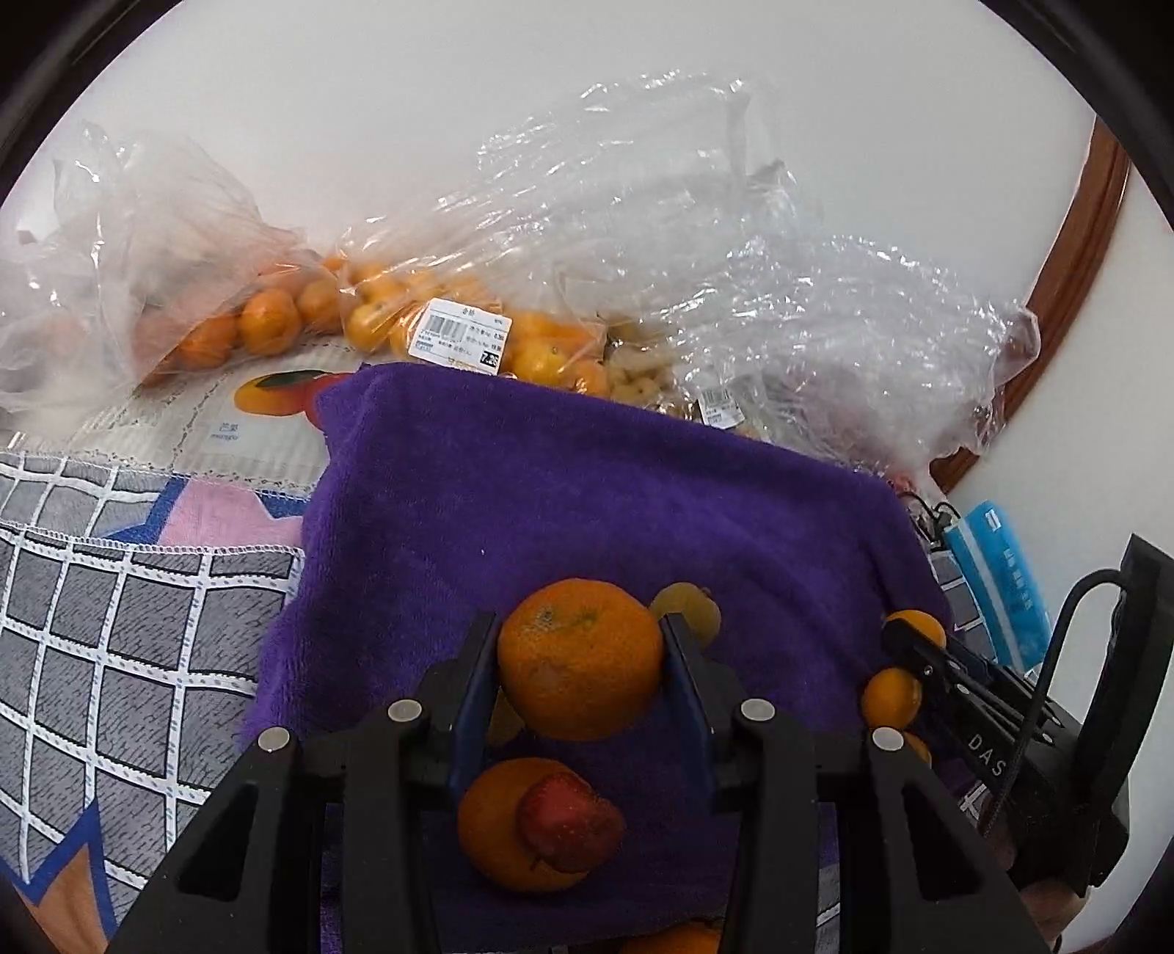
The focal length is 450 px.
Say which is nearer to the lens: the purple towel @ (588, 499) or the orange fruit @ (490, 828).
orange fruit
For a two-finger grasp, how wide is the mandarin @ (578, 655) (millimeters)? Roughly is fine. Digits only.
38
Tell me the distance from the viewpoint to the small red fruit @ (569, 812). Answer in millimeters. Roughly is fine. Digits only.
77
